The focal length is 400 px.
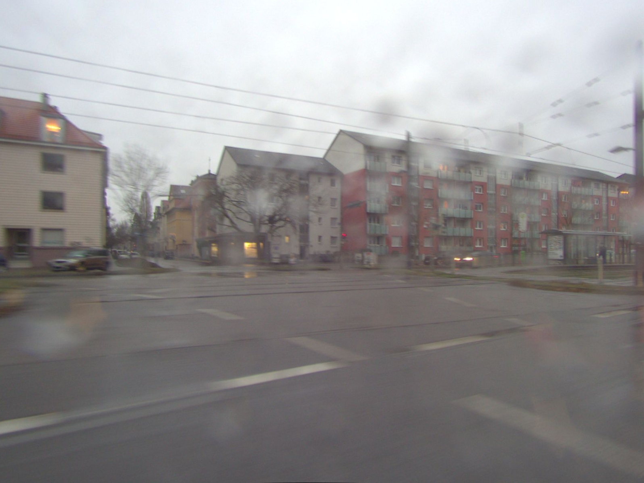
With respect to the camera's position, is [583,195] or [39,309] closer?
[39,309]

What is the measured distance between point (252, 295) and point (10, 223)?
31.1 metres

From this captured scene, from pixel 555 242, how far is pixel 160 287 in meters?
29.7

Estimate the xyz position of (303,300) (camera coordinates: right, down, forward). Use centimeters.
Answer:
(-47, 142, 996)

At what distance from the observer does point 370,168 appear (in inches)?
2050

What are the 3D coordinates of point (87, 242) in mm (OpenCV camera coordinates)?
(-20234, 116, 33667)

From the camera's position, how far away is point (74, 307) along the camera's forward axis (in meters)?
8.15

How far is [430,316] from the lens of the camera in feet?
26.6

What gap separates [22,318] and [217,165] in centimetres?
5136

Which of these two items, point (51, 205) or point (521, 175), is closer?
point (51, 205)

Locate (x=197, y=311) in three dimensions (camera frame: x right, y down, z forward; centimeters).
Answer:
(-257, 139, 808)

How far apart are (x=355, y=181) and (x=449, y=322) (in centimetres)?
4543

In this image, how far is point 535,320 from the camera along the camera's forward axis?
8256mm

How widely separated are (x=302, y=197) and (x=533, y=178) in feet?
168

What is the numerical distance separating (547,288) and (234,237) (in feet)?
129

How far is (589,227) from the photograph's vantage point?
248ft

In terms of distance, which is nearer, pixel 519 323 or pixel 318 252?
pixel 519 323

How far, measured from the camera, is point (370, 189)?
52.7m

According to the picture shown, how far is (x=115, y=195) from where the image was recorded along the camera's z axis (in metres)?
28.8

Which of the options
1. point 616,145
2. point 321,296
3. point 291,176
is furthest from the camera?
point 291,176

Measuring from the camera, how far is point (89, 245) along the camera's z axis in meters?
33.9

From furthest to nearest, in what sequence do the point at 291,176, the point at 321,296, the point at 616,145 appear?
the point at 291,176 → the point at 616,145 → the point at 321,296

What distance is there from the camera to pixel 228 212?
51.2 meters
